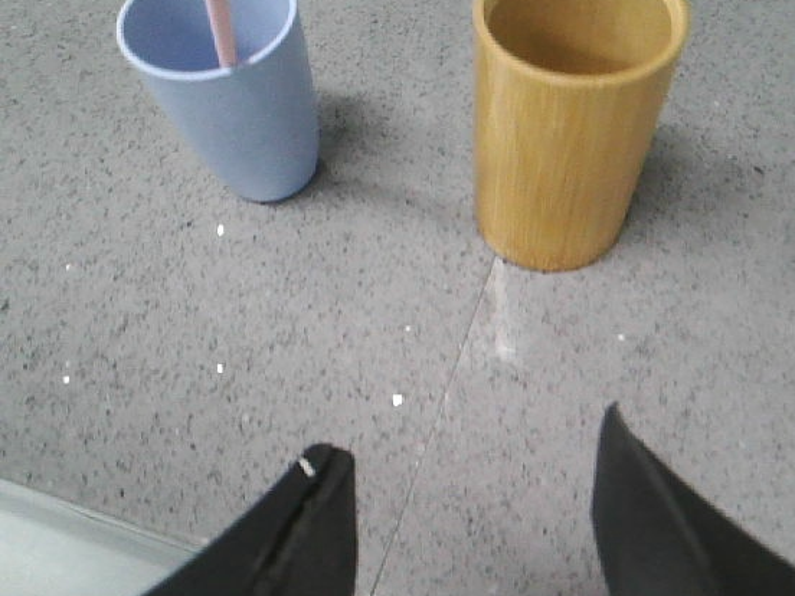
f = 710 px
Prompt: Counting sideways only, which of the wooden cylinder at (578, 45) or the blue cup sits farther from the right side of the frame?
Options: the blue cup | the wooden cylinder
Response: the blue cup

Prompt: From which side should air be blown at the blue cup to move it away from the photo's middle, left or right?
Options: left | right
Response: right

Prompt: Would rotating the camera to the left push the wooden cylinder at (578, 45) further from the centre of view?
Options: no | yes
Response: yes

